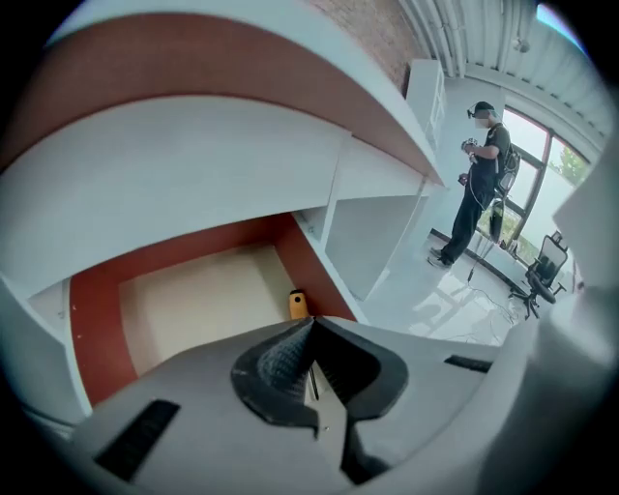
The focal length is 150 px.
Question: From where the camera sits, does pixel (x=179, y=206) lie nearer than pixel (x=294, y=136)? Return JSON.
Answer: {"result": true}

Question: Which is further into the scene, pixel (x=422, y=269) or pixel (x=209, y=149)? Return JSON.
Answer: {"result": "pixel (x=422, y=269)"}

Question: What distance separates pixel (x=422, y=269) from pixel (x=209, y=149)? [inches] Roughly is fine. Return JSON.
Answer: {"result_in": 65}

